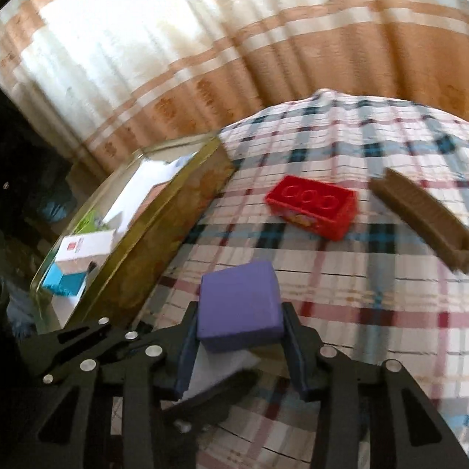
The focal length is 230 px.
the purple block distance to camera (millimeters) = 97
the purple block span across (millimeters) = 39
